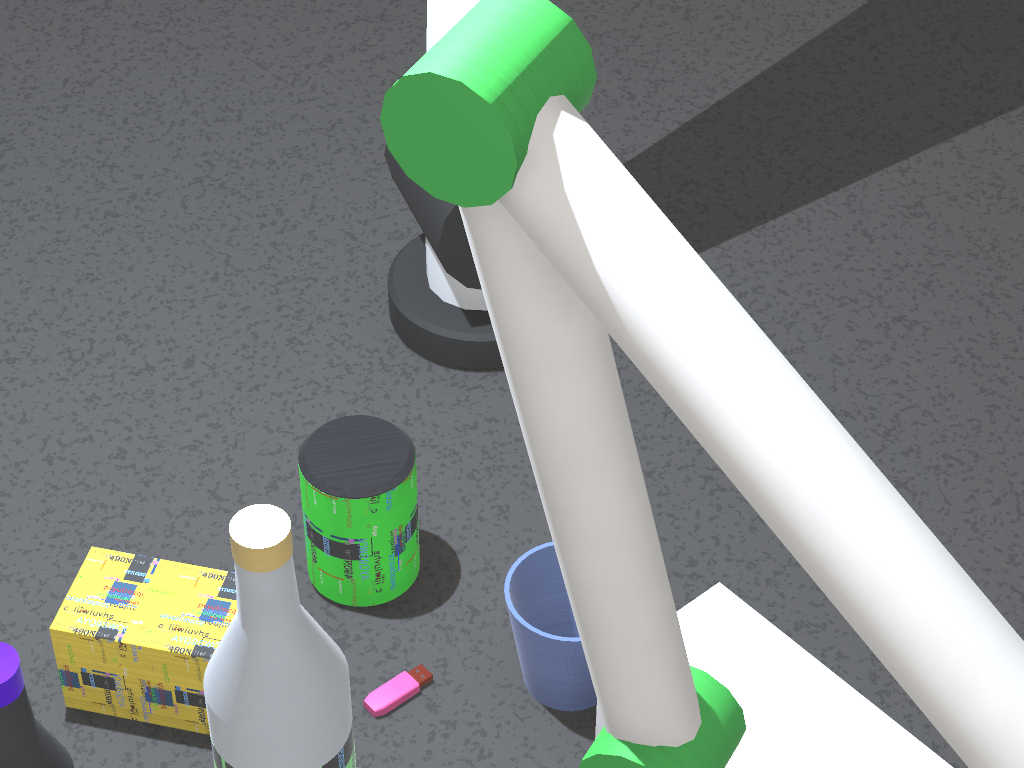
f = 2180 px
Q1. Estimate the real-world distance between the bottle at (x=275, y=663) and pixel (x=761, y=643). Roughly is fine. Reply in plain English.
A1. They're about 0.3 meters apart.

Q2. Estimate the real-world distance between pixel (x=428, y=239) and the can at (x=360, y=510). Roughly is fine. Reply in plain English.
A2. They're about 0.3 meters apart.

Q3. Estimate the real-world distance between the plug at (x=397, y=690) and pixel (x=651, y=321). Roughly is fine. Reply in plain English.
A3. They're about 0.6 meters apart.

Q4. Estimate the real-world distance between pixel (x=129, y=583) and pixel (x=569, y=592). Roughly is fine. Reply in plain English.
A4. They're about 0.4 meters apart.

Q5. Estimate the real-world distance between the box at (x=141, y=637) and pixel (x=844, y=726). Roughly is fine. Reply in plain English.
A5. They're about 0.4 meters apart.

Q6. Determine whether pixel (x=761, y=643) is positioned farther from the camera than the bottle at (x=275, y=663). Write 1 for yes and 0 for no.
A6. 1

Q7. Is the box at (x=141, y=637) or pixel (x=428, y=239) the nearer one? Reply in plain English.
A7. The box at (x=141, y=637) is nearer.

